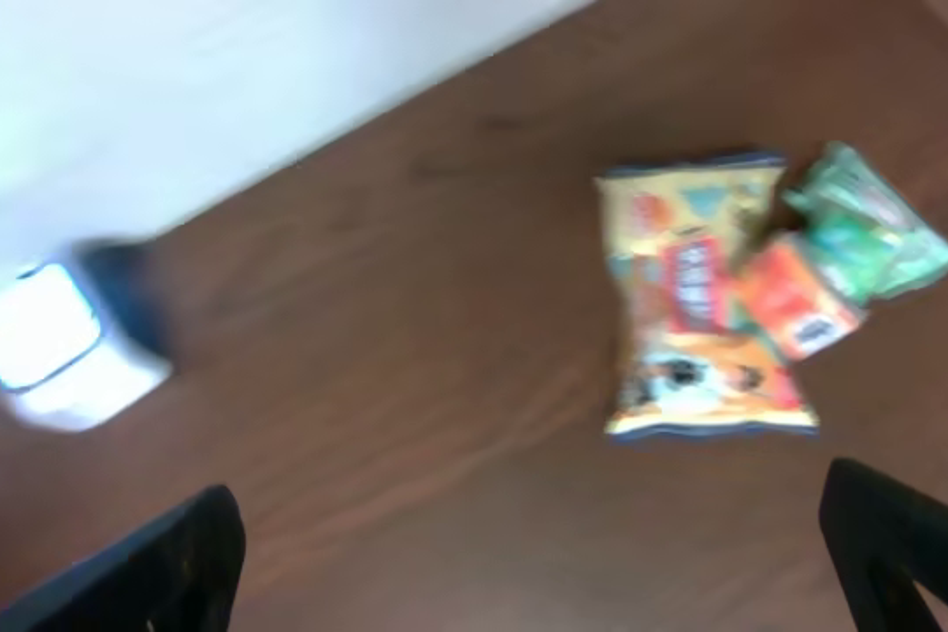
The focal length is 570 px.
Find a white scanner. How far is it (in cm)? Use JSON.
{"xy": [57, 351], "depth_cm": 46.0}
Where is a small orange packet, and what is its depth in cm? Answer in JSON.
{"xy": [794, 302], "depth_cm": 37.1}
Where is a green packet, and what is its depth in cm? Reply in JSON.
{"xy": [873, 229], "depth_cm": 39.4}
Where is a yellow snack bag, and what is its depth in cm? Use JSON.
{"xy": [706, 301], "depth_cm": 41.6}
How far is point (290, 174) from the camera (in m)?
0.56
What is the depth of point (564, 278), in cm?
48.2
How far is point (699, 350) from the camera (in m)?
0.40
